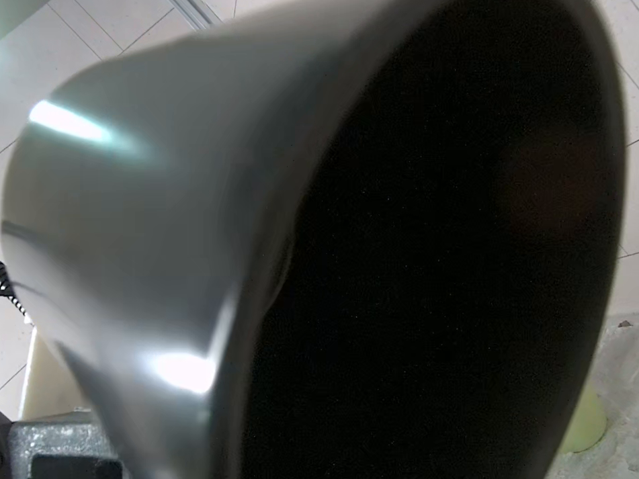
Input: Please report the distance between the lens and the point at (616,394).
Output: ~49.5 centimetres.
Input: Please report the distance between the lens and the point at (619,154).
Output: ~7.5 centimetres.
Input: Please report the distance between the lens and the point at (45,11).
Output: ~81.2 centimetres.
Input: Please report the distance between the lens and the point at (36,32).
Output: ~80.0 centimetres.
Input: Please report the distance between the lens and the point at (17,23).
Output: ~79.0 centimetres.
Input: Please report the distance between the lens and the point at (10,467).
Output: ~16.6 centimetres.
